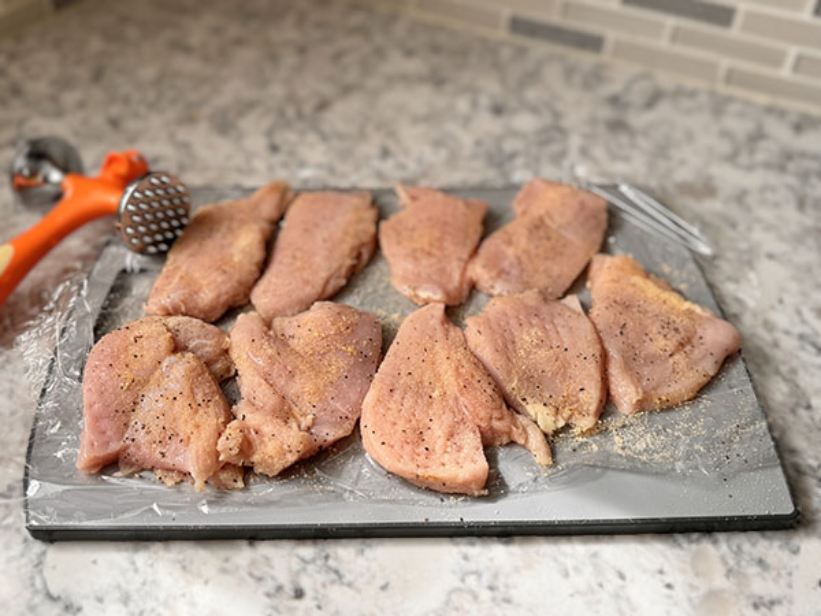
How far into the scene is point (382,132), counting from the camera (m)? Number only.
1.008
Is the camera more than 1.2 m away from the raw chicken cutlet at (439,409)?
Nope.
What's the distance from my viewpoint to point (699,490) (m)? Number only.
0.705
